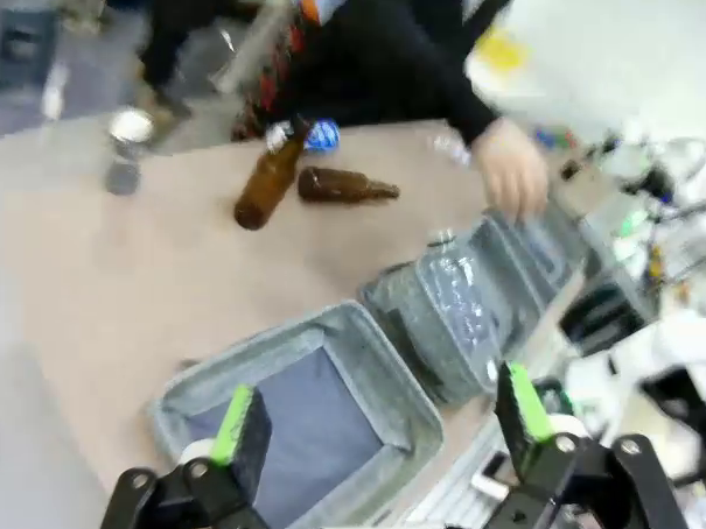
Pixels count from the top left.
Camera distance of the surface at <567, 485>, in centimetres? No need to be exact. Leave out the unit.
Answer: 8
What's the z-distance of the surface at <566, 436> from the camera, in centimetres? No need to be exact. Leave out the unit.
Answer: 9
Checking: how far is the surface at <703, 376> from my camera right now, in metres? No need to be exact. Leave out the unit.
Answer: 1.64
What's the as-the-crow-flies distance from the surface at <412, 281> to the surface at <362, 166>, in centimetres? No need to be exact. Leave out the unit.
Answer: 34
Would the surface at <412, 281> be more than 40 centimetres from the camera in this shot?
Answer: Yes
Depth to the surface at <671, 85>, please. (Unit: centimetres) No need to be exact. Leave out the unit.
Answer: 234
